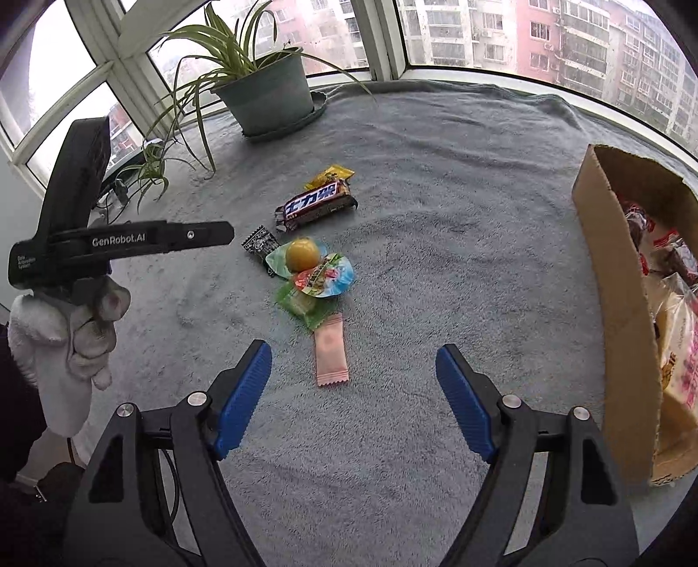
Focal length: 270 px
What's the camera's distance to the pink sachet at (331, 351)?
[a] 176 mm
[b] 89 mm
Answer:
a
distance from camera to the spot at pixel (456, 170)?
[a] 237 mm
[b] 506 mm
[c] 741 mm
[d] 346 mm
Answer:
a
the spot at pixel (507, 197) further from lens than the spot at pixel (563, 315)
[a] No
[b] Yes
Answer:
b
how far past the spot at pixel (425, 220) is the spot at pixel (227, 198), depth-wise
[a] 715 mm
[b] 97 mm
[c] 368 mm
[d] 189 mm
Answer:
b
